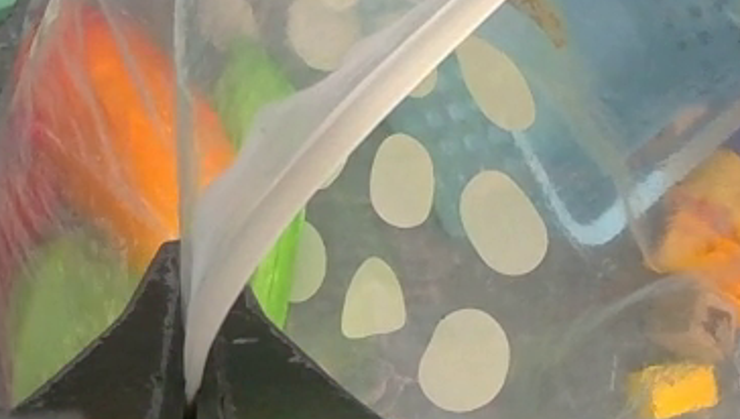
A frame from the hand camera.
closer one? the spot at [338, 413] / the spot at [163, 289] Answer: The spot at [338, 413], it seems.
what's the real distance the spot at [338, 413] to the spot at [368, 108]
No need to be exact. Answer: 3 centimetres
camera to the spot at [242, 381] distance pls
No need to be exact. Answer: That's 9 centimetres.
Say how far the spot at [242, 381] is from the spot at [163, 289]. No need to be exact. Answer: Roughly 3 centimetres in a straight line.
